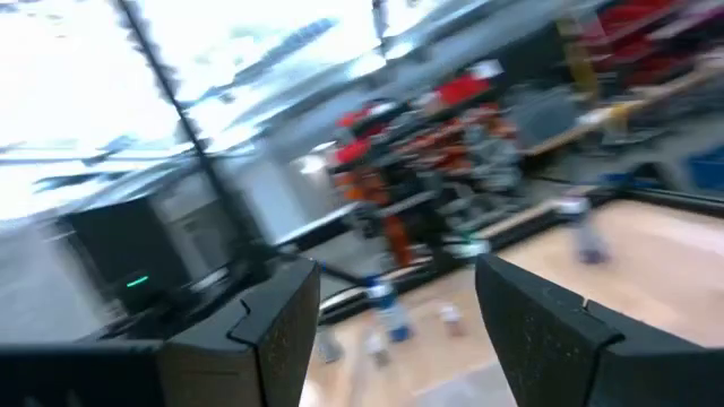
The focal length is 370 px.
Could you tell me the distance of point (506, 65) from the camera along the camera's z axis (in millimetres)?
3406

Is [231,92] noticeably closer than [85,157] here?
No

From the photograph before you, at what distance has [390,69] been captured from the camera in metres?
3.61

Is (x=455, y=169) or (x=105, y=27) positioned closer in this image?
(x=455, y=169)

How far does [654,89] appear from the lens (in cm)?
212.9

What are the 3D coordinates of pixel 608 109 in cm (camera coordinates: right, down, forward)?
(138.1, -54.1, 205.4)

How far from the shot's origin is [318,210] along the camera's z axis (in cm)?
390.9

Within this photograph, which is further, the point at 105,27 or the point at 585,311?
the point at 105,27

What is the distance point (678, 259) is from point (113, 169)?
3939 mm

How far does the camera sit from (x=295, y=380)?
0.261 feet

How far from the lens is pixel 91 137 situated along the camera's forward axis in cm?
317.8

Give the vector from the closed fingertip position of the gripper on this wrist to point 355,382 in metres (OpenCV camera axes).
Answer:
(-0.022, 0.239, 0.419)

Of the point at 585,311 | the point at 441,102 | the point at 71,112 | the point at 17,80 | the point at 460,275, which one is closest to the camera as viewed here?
the point at 585,311

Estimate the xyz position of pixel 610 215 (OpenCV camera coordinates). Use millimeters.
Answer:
(446, 19, 657)

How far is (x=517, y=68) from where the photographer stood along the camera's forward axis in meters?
3.41

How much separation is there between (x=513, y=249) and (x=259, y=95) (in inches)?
141.60

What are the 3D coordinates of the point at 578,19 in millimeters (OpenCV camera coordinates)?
(1996, -1719, 3371)

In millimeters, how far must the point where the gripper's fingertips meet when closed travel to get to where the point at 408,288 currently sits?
693

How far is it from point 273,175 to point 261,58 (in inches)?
47.33

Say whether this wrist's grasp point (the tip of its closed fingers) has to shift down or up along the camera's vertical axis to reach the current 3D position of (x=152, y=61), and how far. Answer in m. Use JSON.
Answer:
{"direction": "up", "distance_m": 0.296}

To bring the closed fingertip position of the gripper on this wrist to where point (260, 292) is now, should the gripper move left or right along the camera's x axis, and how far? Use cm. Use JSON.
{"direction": "left", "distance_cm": 3.2}

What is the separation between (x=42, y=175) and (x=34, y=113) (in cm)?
50.2

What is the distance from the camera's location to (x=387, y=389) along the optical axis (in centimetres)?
47.6

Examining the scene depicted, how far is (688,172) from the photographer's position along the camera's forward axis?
7.565 feet

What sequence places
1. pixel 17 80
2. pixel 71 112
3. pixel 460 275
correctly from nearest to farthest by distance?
pixel 460 275
pixel 17 80
pixel 71 112

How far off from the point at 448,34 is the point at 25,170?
3.83 m

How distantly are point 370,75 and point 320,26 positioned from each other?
2.250 feet
